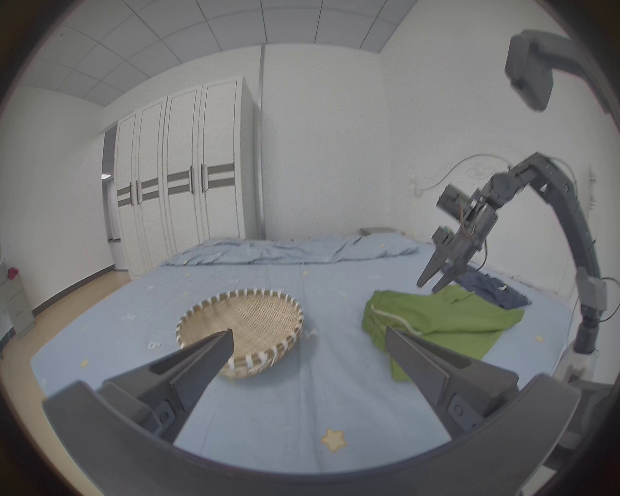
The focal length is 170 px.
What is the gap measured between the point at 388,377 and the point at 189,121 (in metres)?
1.97

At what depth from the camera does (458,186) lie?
85.2cm

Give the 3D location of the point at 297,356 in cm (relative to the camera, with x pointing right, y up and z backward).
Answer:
(-2.5, -23.0, -31.7)

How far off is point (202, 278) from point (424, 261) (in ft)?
3.82

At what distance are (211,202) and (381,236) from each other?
137.7 centimetres

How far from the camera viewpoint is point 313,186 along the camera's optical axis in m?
1.81

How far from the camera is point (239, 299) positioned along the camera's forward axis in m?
0.45

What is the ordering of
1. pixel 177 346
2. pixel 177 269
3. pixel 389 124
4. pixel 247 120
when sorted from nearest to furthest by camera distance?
pixel 177 346, pixel 177 269, pixel 247 120, pixel 389 124

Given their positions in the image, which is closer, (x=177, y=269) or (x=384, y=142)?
(x=177, y=269)

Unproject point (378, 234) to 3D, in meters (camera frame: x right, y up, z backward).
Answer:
(0.508, 0.105, -1.190)

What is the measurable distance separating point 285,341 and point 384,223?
79.48 inches

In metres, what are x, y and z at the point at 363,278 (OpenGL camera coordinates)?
(0.225, -0.127, -0.684)

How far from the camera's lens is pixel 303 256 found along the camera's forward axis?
35.71 inches

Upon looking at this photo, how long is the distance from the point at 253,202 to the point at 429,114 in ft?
5.99

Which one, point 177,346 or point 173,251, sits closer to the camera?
point 177,346

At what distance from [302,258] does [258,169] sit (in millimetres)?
1318

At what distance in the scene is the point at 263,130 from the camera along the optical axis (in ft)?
5.21

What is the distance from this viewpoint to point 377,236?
1.13 m

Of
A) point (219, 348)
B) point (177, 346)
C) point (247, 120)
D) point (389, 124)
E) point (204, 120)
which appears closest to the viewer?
point (219, 348)

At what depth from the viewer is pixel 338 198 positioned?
186.1 cm

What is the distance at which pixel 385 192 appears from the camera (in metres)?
1.89

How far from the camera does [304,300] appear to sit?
21.17 inches

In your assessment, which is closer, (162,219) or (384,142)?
(162,219)
